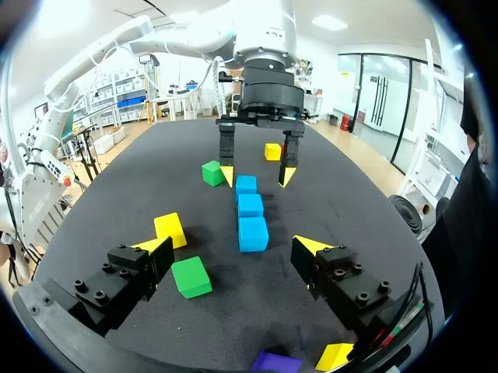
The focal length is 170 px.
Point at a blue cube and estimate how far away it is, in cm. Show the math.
Pixel: (253, 231)
Endpoints: (239, 235), (268, 233)
Size in pixels = sqrt((268 - 239)**2 + (235 - 233)**2) = 29 px
Actual size ~ 3.1 cm
Depth = focal length * actual size / size in pixels = 170 * 3.1 / 29 = 18.2 cm
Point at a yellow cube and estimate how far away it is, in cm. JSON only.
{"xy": [168, 227], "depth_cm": 16.5}
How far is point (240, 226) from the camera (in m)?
0.177
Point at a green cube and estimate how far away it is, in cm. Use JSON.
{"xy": [192, 281], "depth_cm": 11.9}
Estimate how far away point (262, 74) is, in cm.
17.7
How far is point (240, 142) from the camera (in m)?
0.445
